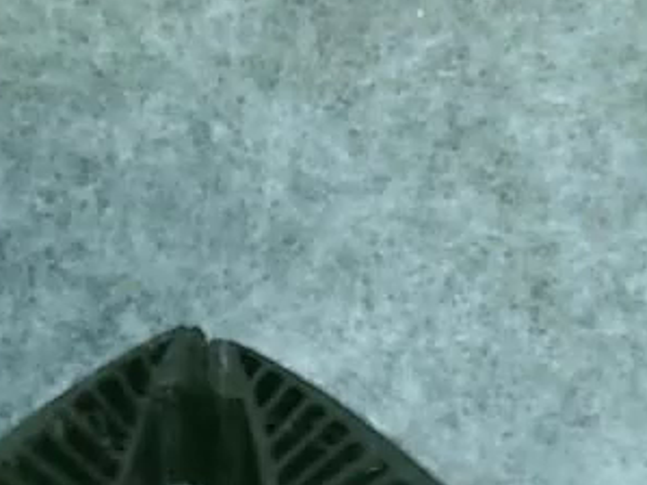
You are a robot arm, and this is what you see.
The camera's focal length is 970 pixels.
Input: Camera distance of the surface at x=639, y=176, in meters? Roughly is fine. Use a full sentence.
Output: The depth of the surface at x=639, y=176 is 0.14 meters.
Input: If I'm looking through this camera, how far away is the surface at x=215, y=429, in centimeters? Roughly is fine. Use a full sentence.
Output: The distance between the lens and the surface at x=215, y=429 is 12 centimeters.
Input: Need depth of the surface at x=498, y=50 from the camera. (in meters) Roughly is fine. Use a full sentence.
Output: Measured from the camera, the surface at x=498, y=50 is 0.14 meters away.
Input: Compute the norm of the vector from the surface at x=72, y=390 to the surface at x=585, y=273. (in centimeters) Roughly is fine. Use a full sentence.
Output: Between the surface at x=72, y=390 and the surface at x=585, y=273, the distance is 7 centimeters.
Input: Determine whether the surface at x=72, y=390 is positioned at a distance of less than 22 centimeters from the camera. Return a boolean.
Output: true
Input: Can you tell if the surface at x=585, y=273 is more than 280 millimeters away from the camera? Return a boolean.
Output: false
